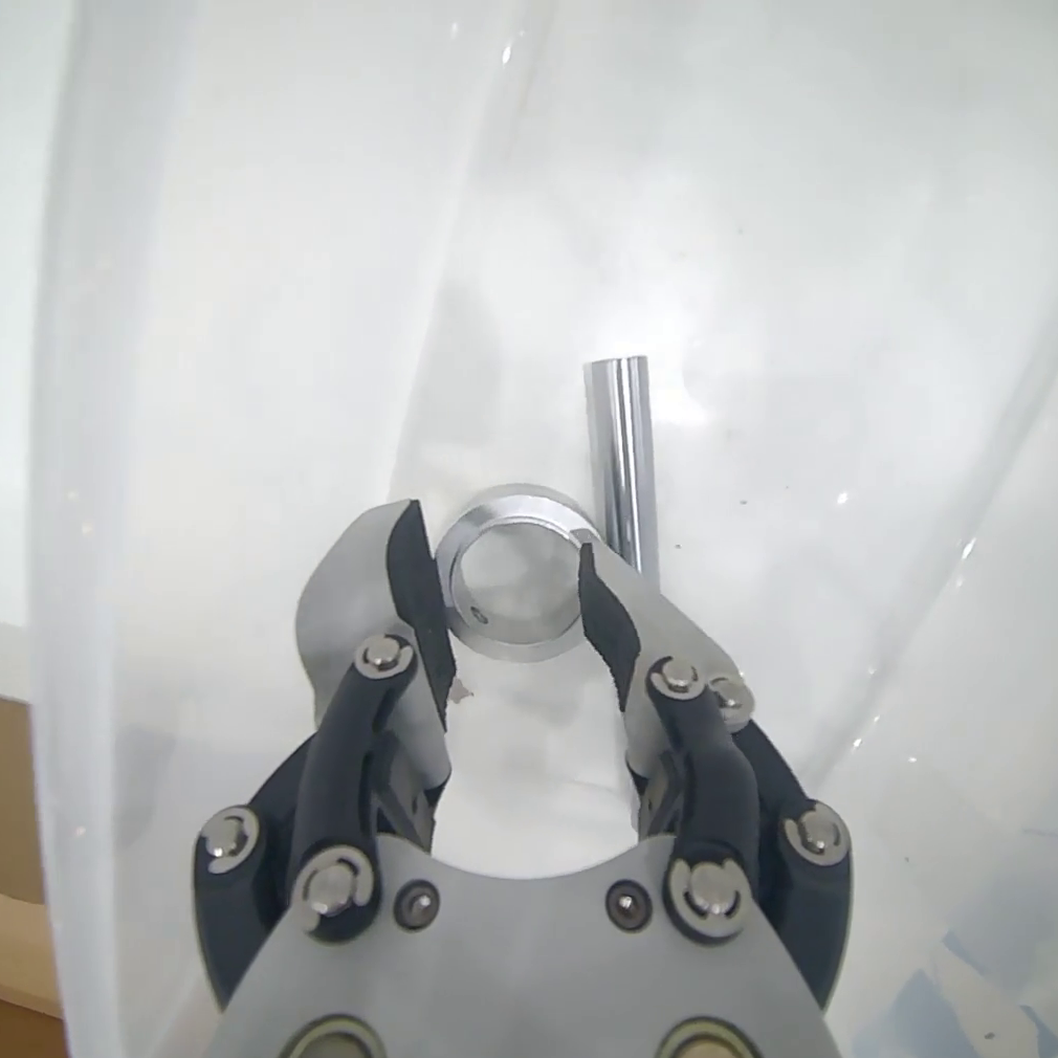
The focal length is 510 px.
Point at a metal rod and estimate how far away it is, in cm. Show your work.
Location: (621, 461)
Edges: (593, 474), (652, 470)
Size in the image = sqrt((652 - 593)^2 + (474 - 470)^2) = 59 px
True size ≈ 1.6 cm
Distance from the camera = focal length * true size / size in the image = 510 * 1.6 / 59 = 13.8 cm
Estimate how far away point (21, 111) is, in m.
0.107
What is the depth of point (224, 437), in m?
0.133
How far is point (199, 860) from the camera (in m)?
0.070
